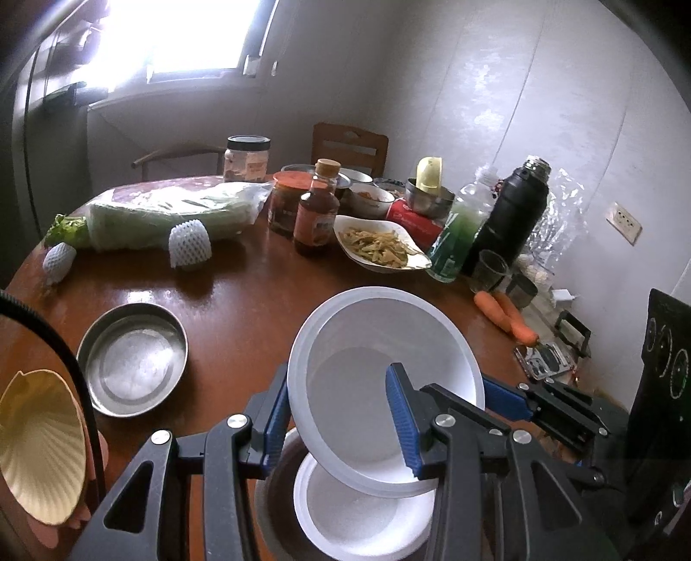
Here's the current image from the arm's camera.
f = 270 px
The shallow steel dish @ (132,358) has a depth from the camera of 212 mm.
Looking through the camera, the brown wooden table @ (242,311) is about 309 mm away.
Between the point at (268,134) and the point at (438,368), the one that lies farther from the camera is the point at (268,134).
Of the point at (223,192) and the point at (388,299), the one with the larger depth is the point at (223,192).
When the point at (152,153) and the point at (372,342) are compared by camera distance, the farther is the point at (152,153).
The point at (162,112) is at a depth of 769 mm.
